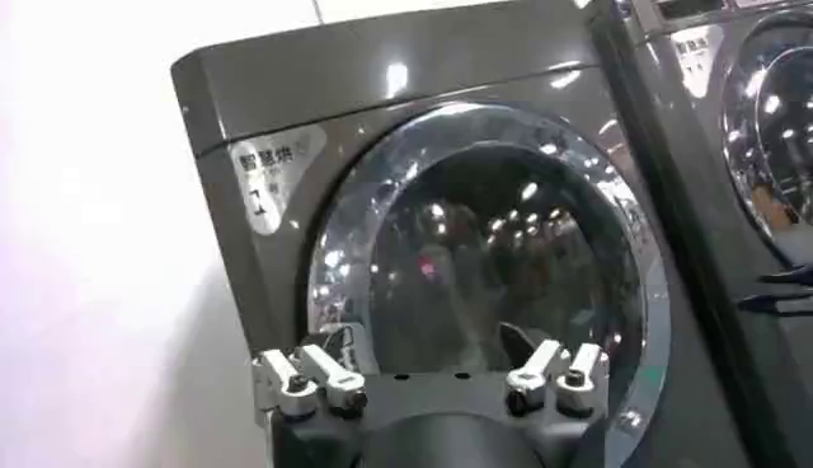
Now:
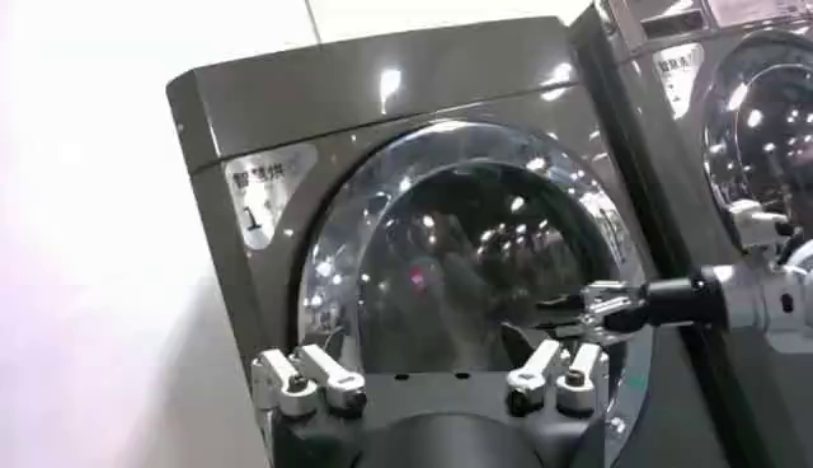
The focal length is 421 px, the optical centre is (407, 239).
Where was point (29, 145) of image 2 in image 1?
[34, 138]
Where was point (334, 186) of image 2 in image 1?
[342, 171]
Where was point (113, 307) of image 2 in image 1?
[119, 300]
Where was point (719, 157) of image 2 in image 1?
[738, 142]
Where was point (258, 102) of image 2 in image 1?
[264, 84]
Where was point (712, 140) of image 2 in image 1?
[731, 125]
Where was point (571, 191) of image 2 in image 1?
[586, 177]
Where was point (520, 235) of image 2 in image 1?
[531, 225]
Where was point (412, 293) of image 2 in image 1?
[422, 283]
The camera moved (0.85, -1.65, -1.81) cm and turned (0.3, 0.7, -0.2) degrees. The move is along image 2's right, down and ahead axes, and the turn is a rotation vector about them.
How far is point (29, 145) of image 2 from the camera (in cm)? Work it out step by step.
Same point in image 1: (34, 138)
Lens distortion: small
Without the rotation = (34, 138) rotated by (-0.3, -0.7, 0.2) degrees = (26, 138)
Disparity in y = 138 − 145 = -7 px, too small to triangulate
Depth ≈ 111.3 cm
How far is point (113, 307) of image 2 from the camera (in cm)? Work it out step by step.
Same point in image 1: (119, 300)
Lens distortion: small
Without the rotation = (119, 300) rotated by (-0.3, -0.7, 0.2) degrees = (111, 302)
Disparity in y = 302 − 307 = -5 px, too small to triangulate
Depth ≈ 109.6 cm
